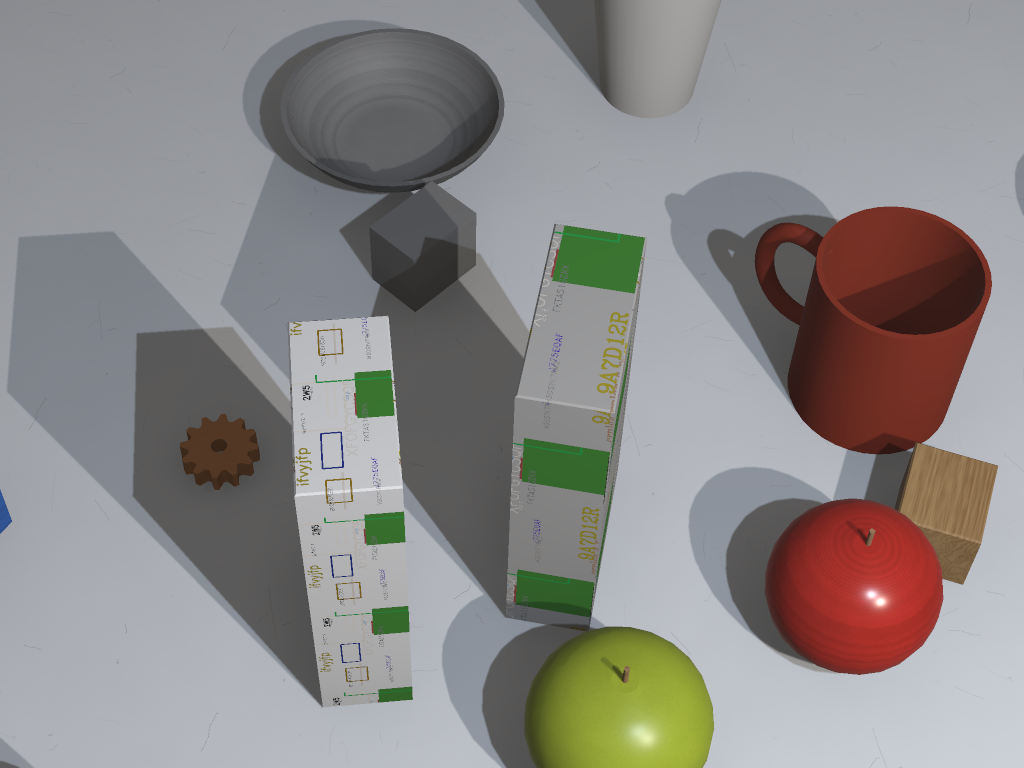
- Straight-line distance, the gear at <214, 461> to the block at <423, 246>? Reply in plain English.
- That's roughly 15.4 centimetres.
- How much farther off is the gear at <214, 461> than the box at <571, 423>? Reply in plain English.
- Just about 16.9 centimetres.
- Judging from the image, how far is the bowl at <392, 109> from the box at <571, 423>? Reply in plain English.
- Roughly 38.1 centimetres.
